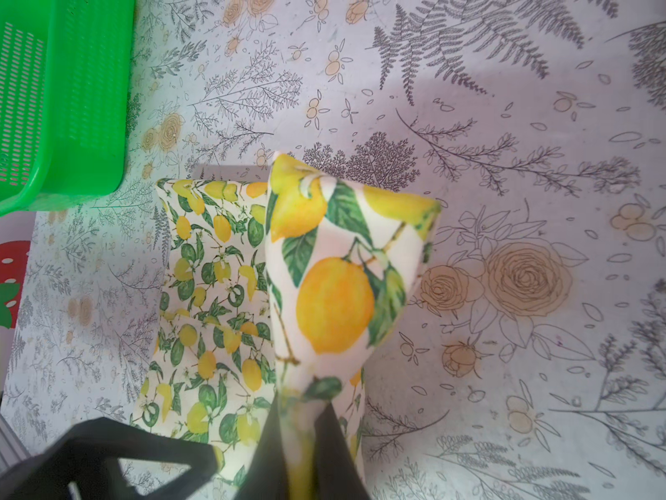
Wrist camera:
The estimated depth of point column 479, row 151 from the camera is 187 mm.
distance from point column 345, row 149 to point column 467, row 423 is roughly 190 mm
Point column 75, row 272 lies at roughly 384 mm from the camera.
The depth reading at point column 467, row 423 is 178 mm.
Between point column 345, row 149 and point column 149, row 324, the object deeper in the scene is point column 149, row 324.
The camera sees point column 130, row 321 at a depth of 318 mm.
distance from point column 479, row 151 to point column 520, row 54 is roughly 58 mm
